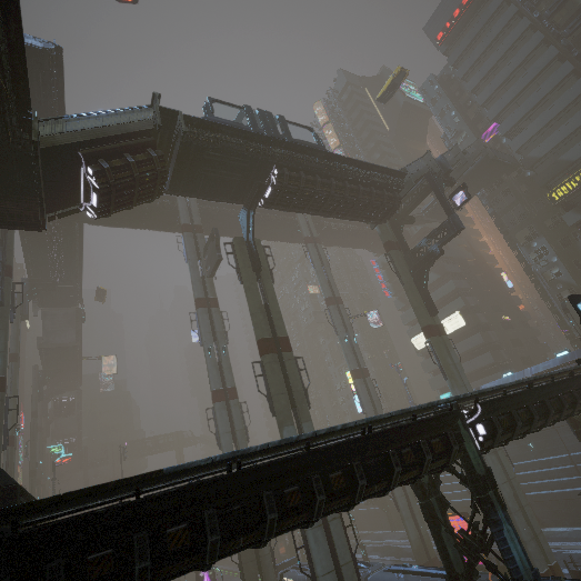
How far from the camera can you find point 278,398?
67.3 feet

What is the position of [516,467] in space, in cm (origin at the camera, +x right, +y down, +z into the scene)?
(2315, 1811, 3529)

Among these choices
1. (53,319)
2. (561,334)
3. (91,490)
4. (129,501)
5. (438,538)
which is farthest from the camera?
(561,334)

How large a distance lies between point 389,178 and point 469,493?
3269 centimetres

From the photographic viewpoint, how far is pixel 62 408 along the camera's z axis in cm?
7330

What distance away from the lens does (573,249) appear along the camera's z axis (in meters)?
42.2

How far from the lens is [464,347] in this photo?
52.7 meters

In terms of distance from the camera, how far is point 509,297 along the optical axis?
6048 centimetres

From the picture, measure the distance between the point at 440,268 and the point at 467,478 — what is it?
4940 centimetres

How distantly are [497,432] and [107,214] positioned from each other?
20.6 meters

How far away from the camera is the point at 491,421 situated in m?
12.6

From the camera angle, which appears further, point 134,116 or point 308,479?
point 134,116

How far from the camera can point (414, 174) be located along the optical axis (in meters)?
31.7

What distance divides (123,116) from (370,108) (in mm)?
67710

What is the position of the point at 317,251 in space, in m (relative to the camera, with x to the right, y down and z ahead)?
(3.43, -4.88, 45.29)

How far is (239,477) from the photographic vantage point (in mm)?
7664

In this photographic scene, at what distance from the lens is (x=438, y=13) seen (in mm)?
55599

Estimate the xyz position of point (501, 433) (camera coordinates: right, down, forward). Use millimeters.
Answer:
(7652, 5192, 12526)

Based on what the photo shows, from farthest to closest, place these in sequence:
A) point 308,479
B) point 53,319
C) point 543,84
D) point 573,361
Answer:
point 53,319 → point 543,84 → point 573,361 → point 308,479

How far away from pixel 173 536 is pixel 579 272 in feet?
167

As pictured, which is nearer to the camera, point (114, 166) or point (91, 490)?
point (91, 490)

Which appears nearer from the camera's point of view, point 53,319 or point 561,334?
point 53,319

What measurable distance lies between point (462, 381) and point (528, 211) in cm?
2957
